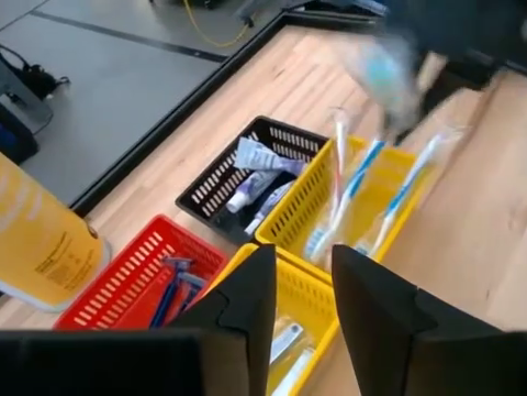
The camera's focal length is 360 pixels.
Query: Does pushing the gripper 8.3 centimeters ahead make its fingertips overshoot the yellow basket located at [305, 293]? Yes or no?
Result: No.
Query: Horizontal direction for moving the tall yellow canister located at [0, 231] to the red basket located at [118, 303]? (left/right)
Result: Right.
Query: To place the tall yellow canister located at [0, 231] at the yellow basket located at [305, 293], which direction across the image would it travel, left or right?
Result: Right.
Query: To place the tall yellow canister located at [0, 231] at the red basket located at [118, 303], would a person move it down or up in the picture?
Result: Down.
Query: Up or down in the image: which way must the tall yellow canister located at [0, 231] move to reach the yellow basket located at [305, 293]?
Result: Down.
